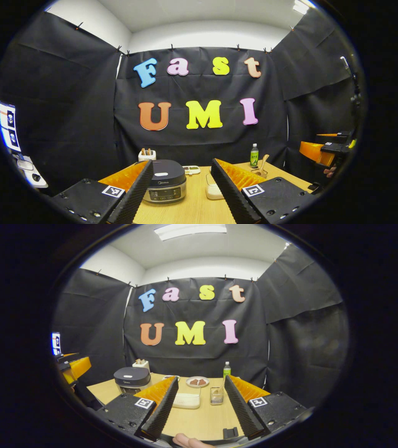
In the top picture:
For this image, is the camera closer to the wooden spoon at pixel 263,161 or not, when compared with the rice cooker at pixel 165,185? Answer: no
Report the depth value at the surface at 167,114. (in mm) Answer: 1127 millimetres
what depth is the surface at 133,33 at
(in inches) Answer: 70.0 inches
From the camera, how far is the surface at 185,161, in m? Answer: 1.055 metres
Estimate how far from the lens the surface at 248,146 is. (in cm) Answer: 111.9 centimetres
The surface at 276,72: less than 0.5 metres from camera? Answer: no
